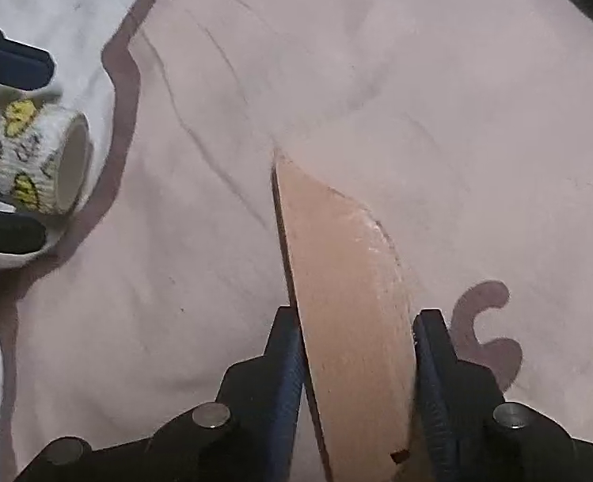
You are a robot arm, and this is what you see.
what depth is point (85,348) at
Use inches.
5.3 in or so.
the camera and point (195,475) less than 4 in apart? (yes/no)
Yes.
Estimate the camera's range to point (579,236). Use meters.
Looks like 0.119 m.
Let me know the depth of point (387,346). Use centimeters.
The camera is 10.8 cm from point (387,346).
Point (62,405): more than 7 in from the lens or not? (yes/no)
No.
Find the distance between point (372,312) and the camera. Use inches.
Estimated at 4.4 in.
